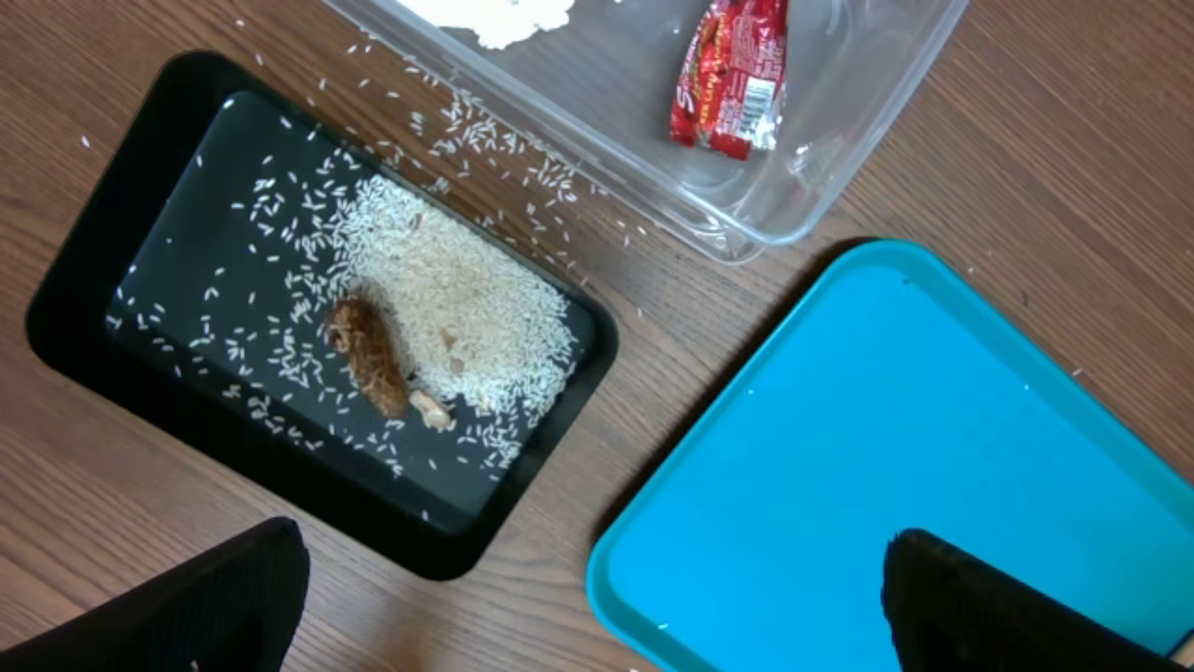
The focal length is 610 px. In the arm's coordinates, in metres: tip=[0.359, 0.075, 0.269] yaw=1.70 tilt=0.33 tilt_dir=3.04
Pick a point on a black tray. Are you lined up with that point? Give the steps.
Black tray: pixel (159, 230)
Spot straight below the gripper: (564, 334)
Error right in the picture ~ -0.228 m
Error up in the picture ~ 0.058 m
Picture right, in the arm's axes = (cos(yaw), sin(yaw)) = (cos(1.70), sin(1.70)) = (-0.129, 0.992)
Picture up, in the arm's axes = (-sin(yaw), cos(yaw)) = (-0.992, -0.129)
Move = error right * picture right + error up * picture up = -0.228 * (-0.129, 0.992) + 0.058 * (-0.992, -0.129) = (-0.028, -0.234) m
Target = tip + move = (0.359, 0.075) + (-0.028, -0.234) = (0.331, -0.159) m
Length of the move = sqrt((-0.028)**2 + (-0.234)**2) = 0.236 m
Lined up (within 0.02 m)? 0.236 >= 0.02, so no
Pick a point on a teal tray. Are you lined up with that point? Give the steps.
Teal tray: pixel (898, 420)
Spot straight below the gripper: (564, 334)
Error right in the picture ~ 0.214 m
Error up in the picture ~ -0.056 m
Picture right, in the arm's axes = (cos(yaw), sin(yaw)) = (cos(1.70), sin(1.70)) = (-0.129, 0.992)
Picture up, in the arm's axes = (-sin(yaw), cos(yaw)) = (-0.992, -0.129)
Move = error right * picture right + error up * picture up = 0.214 * (-0.129, 0.992) + (-0.056) * (-0.992, -0.129) = (0.028, 0.220) m
Target = tip + move = (0.359, 0.075) + (0.028, 0.220) = (0.387, 0.295) m
Length of the move = sqrt(0.028**2 + 0.220**2) = 0.222 m
Lined up (within 0.02 m)? 0.222 >= 0.02, so no
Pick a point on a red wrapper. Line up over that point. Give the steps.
Red wrapper: pixel (732, 75)
Spot straight below the gripper: (564, 334)
Error right in the picture ~ 0.088 m
Error up in the picture ~ 0.142 m
Picture right, in the arm's axes = (cos(yaw), sin(yaw)) = (cos(1.70), sin(1.70)) = (-0.129, 0.992)
Picture up, in the arm's axes = (-sin(yaw), cos(yaw)) = (-0.992, -0.129)
Move = error right * picture right + error up * picture up = 0.088 * (-0.129, 0.992) + 0.142 * (-0.992, -0.129) = (-0.152, 0.069) m
Target = tip + move = (0.359, 0.075) + (-0.152, 0.069) = (0.207, 0.144) m
Length of the move = sqrt((-0.152)**2 + 0.069**2) = 0.167 m
Lined up to begin with (within 0.02 m)? 0.167 >= 0.02, so no
